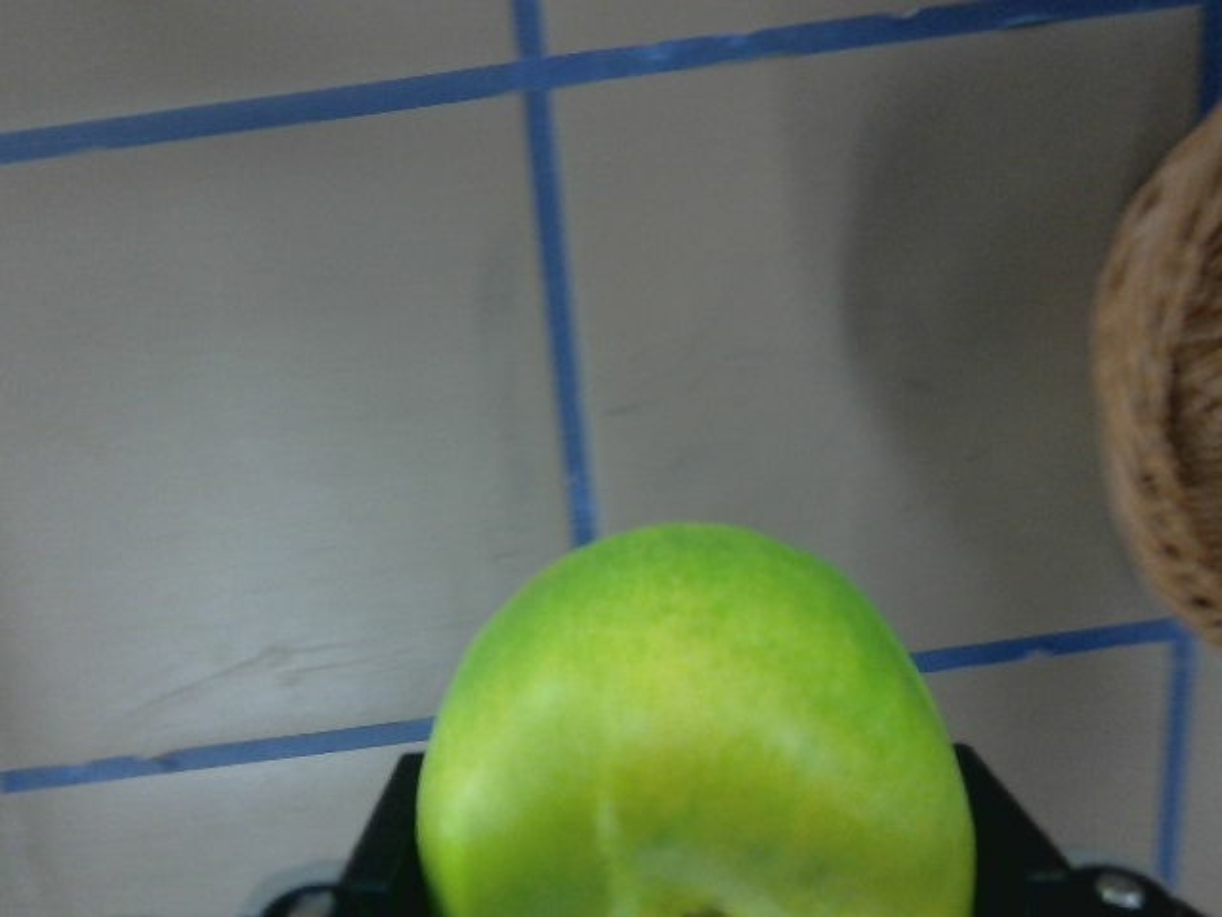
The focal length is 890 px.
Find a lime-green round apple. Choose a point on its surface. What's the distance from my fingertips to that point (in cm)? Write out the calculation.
Where the fingertips would meet: at (680, 778), depth ≈ 16.0 cm
Lime-green round apple: at (684, 730), depth ≈ 12.8 cm
Ahead = object depth - fingertip depth = 12.8 - 16.0 = -3.2 cm
Right of the fingertips ≈ -0.2 cm
Down from the fingertips ≈ -1.8 cm
Total distance = √(ahead² + right² + down²) = √((-3.2)² + (-0.2)² + (-1.8)²) = 3.7 cm
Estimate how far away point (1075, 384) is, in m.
0.334
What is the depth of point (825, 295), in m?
0.322
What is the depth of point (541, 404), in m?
0.328
